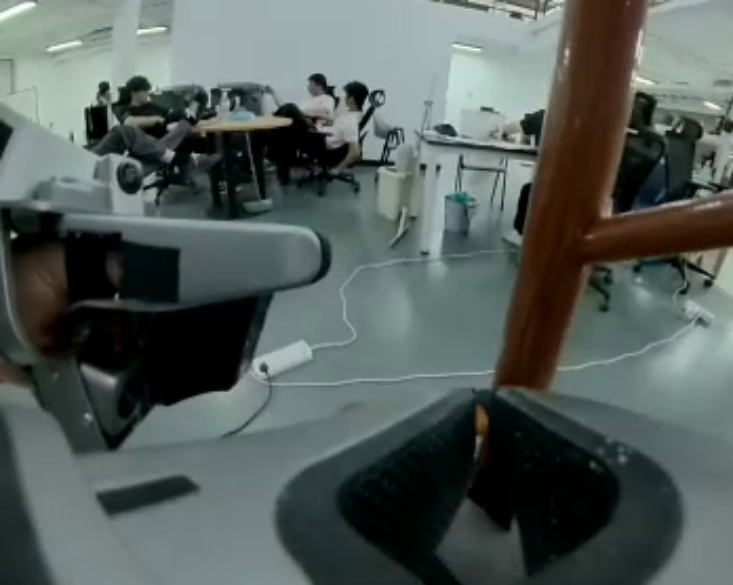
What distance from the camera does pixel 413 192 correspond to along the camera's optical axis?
2663 mm

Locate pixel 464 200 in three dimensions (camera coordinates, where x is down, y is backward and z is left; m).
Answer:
(-0.751, -2.455, -0.783)

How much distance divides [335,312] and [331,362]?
354 mm

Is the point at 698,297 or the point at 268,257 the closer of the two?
the point at 268,257

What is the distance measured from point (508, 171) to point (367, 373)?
8.954ft

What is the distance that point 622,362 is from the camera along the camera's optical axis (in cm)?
123.0

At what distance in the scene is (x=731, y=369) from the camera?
105.6 cm

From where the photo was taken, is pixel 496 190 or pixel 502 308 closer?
pixel 502 308

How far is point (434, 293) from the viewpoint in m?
1.877

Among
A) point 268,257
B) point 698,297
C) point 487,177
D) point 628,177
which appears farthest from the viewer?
point 487,177

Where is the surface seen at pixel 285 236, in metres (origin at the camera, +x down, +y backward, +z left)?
(-0.021, -0.130, 0.032)

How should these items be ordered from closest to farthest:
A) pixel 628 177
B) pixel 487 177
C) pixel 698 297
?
pixel 628 177
pixel 698 297
pixel 487 177

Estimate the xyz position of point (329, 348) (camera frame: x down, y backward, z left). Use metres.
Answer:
(0.252, -1.519, 0.169)

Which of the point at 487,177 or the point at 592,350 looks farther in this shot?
the point at 487,177

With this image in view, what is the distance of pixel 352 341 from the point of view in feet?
5.089

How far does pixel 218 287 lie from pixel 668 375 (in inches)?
73.35

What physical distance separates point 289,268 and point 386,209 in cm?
278.1

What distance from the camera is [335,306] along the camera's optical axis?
5.847 feet

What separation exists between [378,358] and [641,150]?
1603 mm

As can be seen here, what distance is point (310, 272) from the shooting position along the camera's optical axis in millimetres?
136

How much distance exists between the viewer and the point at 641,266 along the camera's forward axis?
1952 millimetres

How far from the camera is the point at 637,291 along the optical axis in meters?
1.690

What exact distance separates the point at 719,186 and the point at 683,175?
485mm
